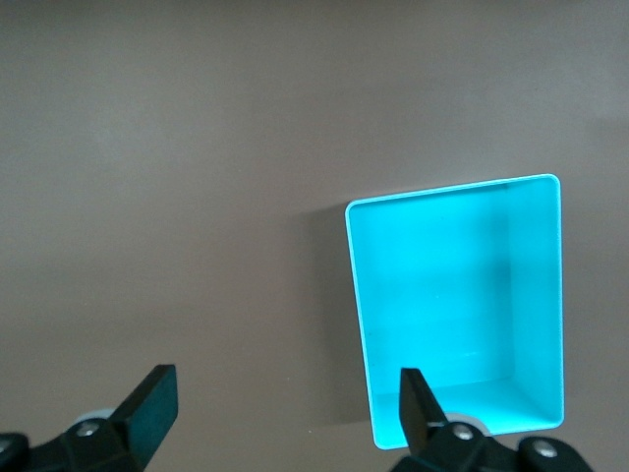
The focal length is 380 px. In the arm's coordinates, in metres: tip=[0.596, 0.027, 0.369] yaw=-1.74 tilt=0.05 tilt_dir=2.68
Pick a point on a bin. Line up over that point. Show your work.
Bin: pixel (451, 296)
Where the gripper would land: (310, 237)
Offset right in the picture ≈ 0.203 m
Offset up in the picture ≈ -0.088 m
Picture right, in the arm's axes = (cos(yaw), sin(yaw)) = (cos(-1.74), sin(-1.74)) = (-0.168, -0.986)
Picture up, in the arm's axes = (-sin(yaw), cos(yaw)) = (0.986, -0.168)
Move = offset right × picture right + offset up × picture up = 0.203 × (-0.168, -0.986) + (-0.088) × (0.986, -0.168) = (-0.121, -0.185) m
New position = tip + move = (0.596, 0.027) + (-0.121, -0.185) = (0.475, -0.158) m
Distance to move = √((-0.121)² + (-0.185)²) = 0.221 m
Lined up before the move (within 0.02 m)? 0.221 ≥ 0.02, so no
